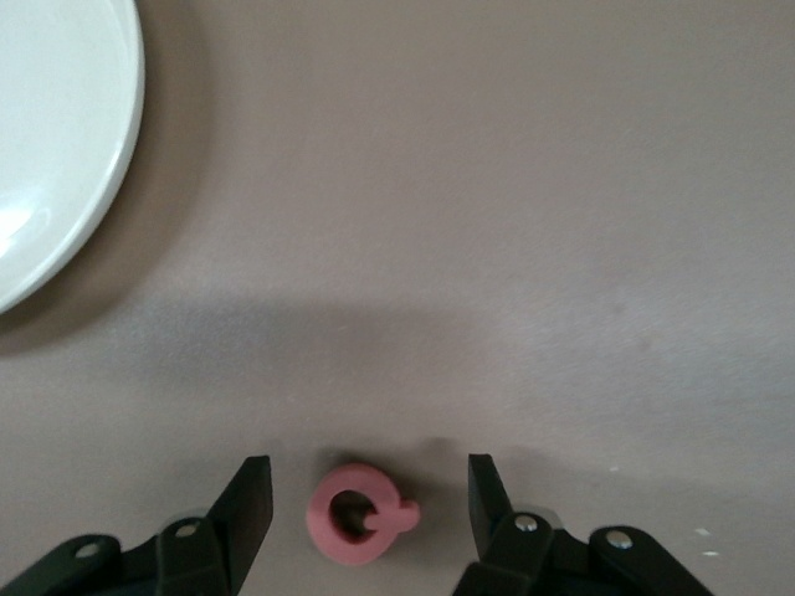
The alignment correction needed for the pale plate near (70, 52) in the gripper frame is 119 millimetres to the left and 154 millimetres up.
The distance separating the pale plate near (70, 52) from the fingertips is 199 millimetres.
